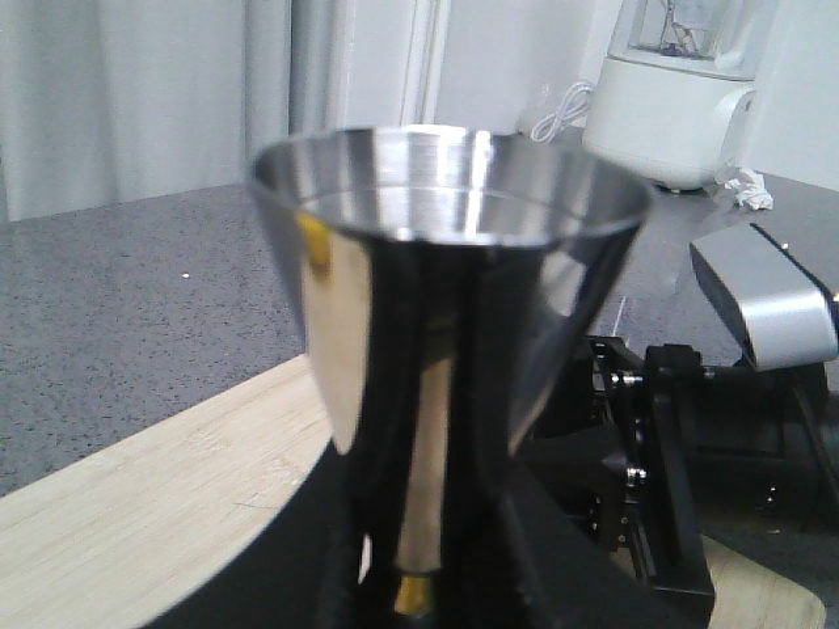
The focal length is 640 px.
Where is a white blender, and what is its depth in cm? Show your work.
Pixel: (671, 104)
Edges: (604, 66), (752, 102)
Size in pixels = sqrt((752 - 604)**2 + (102 - 66)**2) = 152 px
True size ~ 20.3 cm
Distance = focal length * true size / size in pixels = 640 * 20.3 / 152 = 85.5 cm
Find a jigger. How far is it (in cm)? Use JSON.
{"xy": [450, 256], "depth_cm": 5.7}
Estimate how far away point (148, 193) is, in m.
0.64
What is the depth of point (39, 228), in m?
0.53
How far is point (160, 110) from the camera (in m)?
0.62
